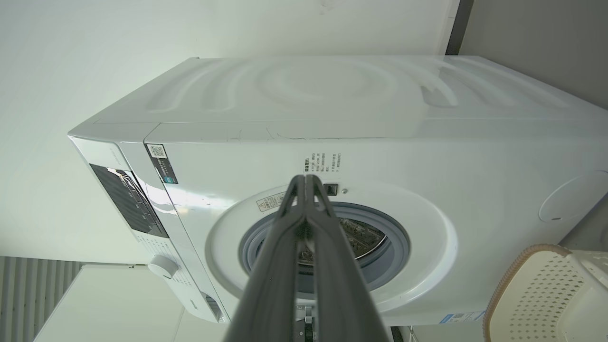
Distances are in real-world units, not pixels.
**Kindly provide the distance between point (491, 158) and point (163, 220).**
Best guess: 0.499m.

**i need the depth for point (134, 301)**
About 1.317m from the camera.

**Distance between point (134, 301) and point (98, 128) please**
roughly 1.468m

